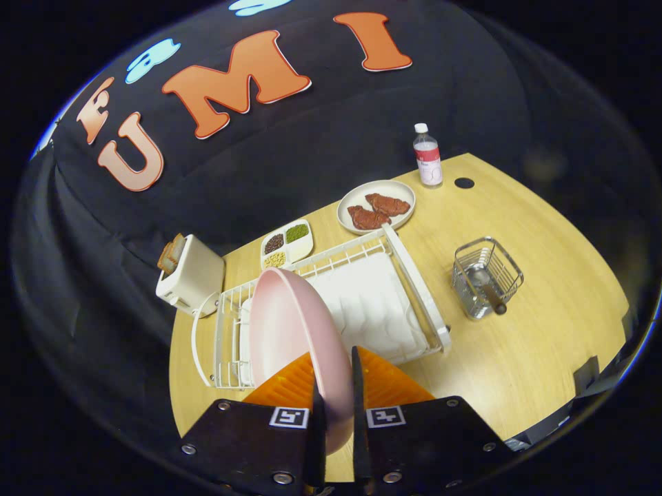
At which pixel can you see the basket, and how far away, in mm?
(488,275), 294 mm

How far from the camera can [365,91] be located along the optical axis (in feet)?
1.500

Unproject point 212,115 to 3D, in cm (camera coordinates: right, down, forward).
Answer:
(-31.8, -41.3, 44.2)

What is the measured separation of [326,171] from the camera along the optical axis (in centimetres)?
63.9

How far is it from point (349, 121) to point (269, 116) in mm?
215

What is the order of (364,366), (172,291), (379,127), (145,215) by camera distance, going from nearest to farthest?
(364,366) → (172,291) → (379,127) → (145,215)

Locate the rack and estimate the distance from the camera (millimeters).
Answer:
(371,304), 367 millimeters

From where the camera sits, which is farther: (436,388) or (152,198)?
(152,198)

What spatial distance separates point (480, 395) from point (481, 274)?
0.215 meters

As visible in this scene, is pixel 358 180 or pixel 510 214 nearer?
pixel 510 214

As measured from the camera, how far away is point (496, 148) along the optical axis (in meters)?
0.577

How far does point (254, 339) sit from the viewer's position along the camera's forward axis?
9.56 inches

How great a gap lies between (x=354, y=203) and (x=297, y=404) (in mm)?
571

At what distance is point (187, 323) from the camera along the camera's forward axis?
0.525 m

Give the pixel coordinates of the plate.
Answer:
(292,331)

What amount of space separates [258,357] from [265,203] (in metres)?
0.570

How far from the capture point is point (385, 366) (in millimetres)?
102

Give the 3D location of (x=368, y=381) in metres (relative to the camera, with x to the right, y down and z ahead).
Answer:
(0.018, 0.073, 0.090)

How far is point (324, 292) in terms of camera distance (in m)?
0.425

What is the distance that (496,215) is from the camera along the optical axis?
0.383m
